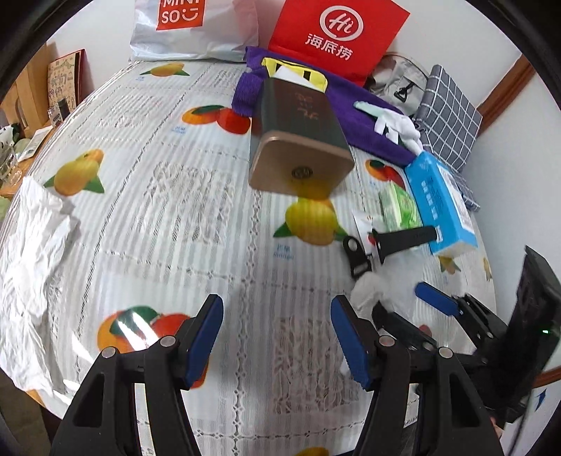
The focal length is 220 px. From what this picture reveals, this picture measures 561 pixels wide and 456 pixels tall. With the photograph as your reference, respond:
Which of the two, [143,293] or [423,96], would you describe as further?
[423,96]

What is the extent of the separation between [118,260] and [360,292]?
0.623 feet

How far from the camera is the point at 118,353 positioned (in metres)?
0.061

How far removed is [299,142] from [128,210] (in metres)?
0.146

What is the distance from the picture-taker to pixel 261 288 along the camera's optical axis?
0.157 m

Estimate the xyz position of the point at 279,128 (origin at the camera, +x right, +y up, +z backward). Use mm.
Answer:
(2, 86, -145)

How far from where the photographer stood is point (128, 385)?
0.178 feet

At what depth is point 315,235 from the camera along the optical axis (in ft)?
0.631

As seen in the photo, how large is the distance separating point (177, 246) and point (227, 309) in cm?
6.0

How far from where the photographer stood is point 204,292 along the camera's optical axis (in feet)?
0.468

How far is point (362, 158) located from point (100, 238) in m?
0.322

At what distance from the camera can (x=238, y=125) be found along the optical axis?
0.728 feet

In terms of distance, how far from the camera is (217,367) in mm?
124

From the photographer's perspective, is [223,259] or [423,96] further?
[423,96]

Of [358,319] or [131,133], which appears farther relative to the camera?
[131,133]

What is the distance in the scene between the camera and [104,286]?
117 mm

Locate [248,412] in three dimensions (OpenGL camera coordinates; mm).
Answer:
(-20, -118, -116)
